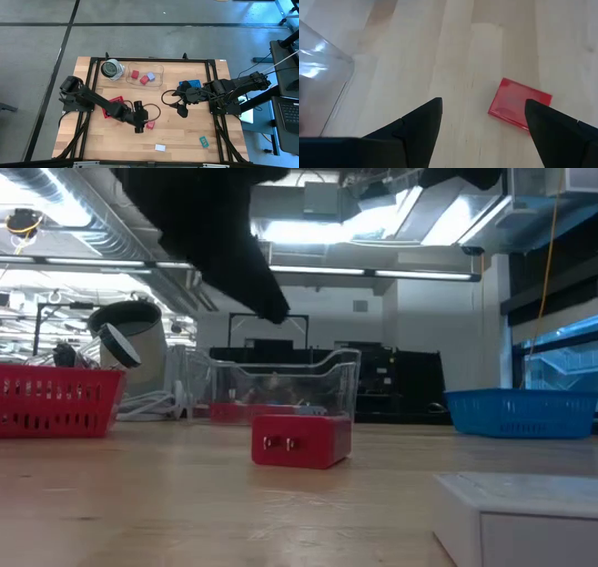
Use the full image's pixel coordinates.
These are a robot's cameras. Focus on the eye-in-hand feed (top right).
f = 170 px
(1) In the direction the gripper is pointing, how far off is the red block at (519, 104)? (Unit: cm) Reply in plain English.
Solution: 5.9 cm.
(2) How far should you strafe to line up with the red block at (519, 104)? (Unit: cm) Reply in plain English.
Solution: Should be 4.5 cm to the right.
